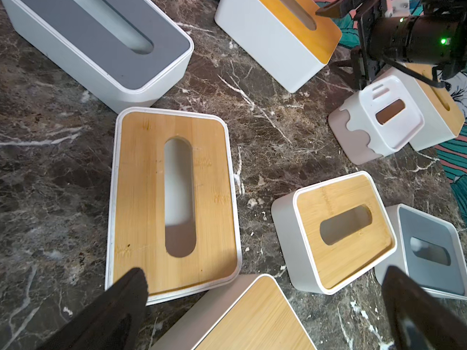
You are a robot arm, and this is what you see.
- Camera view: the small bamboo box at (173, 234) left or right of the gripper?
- Left.
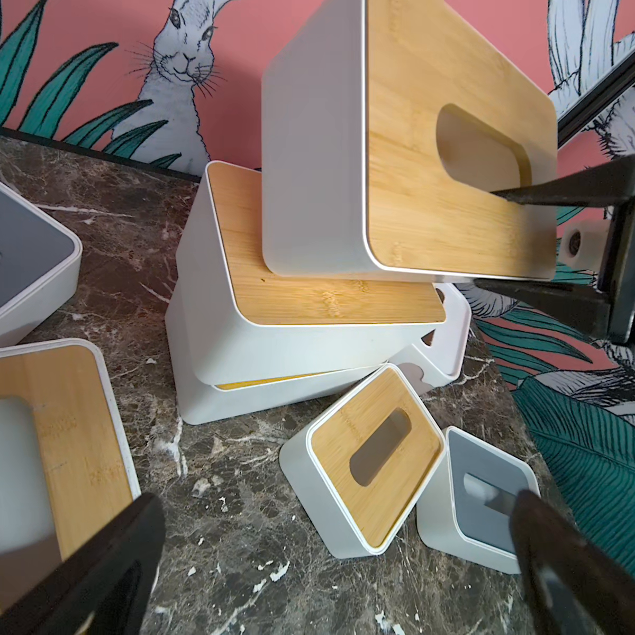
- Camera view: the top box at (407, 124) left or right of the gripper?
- Right.
